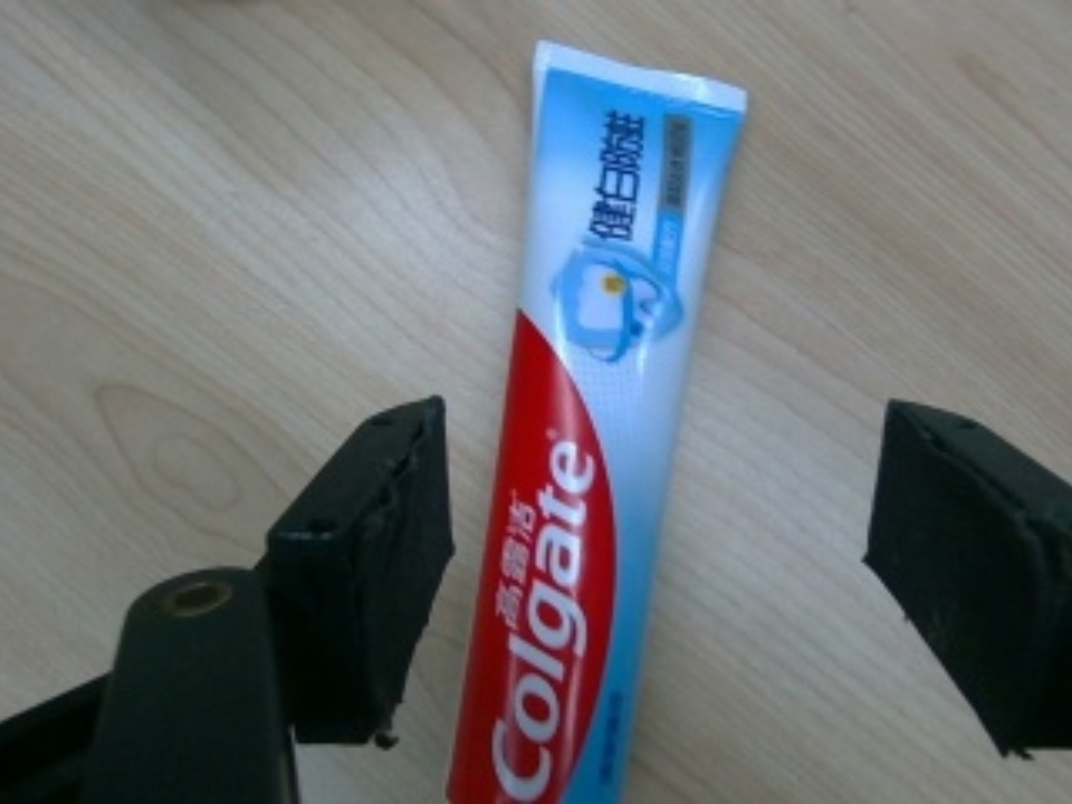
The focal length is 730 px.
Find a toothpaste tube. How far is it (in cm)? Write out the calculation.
Position in the image: (638, 125)
Edge pixels: (503, 423), (672, 443)
Span in the image = sqrt((672 - 503)^2 + (443 - 423)^2) = 170 px
Physical span ≈ 4.0 cm
Depth = focal length * physical span / span in the image = 730 * 4.0 / 170 = 17.2 cm
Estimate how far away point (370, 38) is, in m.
0.201
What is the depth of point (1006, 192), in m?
0.210
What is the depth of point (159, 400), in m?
0.180
